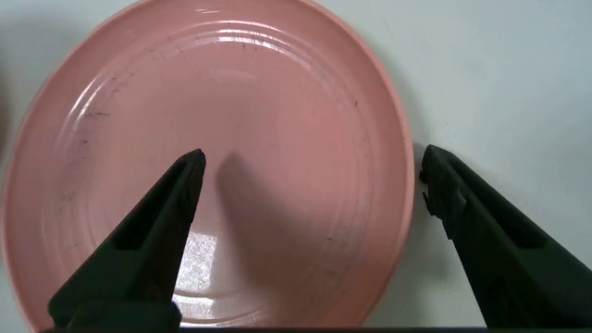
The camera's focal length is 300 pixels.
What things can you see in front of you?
I can see a round pink plate, a pale surface beneath it, and the two dark fingers of my gripper.
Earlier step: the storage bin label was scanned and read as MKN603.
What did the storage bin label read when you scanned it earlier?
The storage bin label read MKN603.
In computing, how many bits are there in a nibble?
Four bits
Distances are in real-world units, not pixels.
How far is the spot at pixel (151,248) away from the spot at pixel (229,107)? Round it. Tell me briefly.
It's about 8cm.
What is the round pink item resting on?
It is resting on a pale, whitish surface.
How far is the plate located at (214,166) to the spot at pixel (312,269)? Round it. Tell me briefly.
Estimated: 6cm.
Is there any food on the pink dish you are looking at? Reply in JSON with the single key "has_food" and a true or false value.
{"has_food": false}
